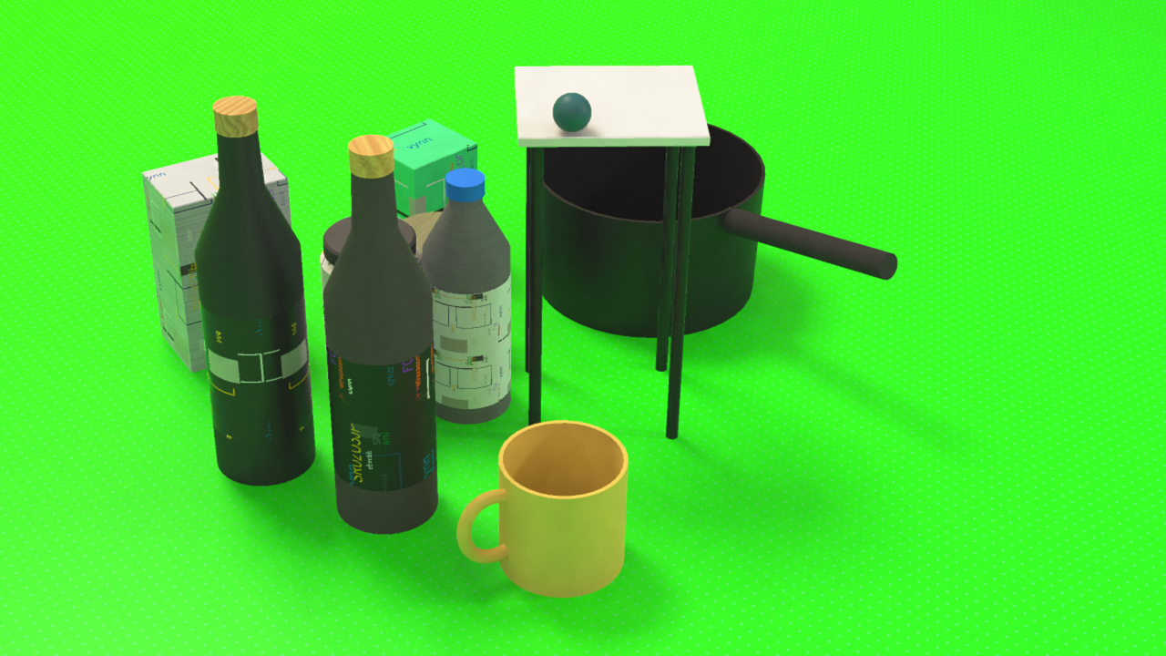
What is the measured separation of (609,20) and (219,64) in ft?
1.477

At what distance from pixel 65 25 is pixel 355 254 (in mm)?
999

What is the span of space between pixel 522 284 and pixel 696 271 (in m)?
0.179

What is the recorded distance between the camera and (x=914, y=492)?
1424 millimetres

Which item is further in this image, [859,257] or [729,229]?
[729,229]

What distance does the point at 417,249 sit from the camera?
4.799 feet

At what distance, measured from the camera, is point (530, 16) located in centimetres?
216.0

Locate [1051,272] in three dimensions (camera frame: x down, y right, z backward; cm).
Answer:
(-5.0, 42.8, -170.2)

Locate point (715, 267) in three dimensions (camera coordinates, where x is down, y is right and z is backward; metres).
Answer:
(-0.051, 0.112, -1.576)

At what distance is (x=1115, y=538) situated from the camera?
4.539 ft

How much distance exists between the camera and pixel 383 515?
4.461 ft

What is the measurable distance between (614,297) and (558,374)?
8.5cm

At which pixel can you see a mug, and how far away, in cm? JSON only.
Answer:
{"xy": [557, 527], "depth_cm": 128.1}

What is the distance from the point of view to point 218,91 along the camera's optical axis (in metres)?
1.980

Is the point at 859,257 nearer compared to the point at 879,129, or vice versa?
the point at 859,257

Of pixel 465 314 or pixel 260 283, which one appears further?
pixel 465 314

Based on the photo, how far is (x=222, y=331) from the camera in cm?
134.2

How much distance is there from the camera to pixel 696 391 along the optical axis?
5.025ft
